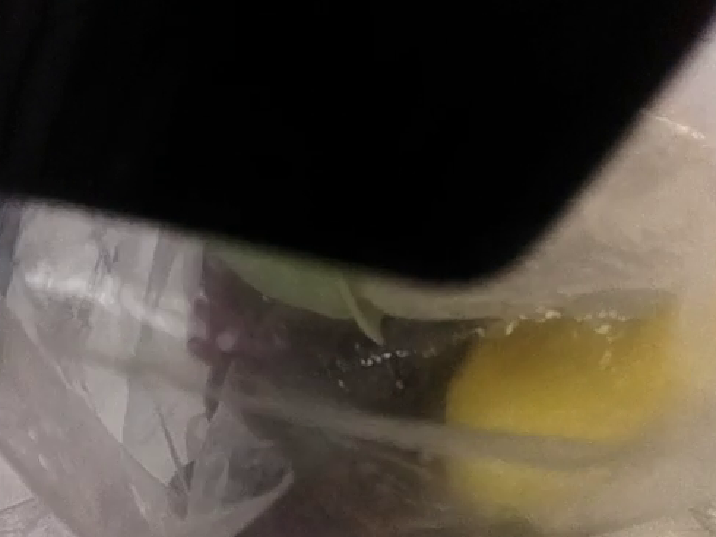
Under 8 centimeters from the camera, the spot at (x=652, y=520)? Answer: no
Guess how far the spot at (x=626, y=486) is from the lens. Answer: Maybe 12.6 centimeters.
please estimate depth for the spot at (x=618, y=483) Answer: That's 12.7 centimeters.
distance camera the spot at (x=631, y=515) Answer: Its depth is about 12.1 centimeters.
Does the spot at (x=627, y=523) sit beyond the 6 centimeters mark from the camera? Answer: yes
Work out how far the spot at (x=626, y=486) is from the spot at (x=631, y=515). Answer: It comes to 0.9 centimeters.
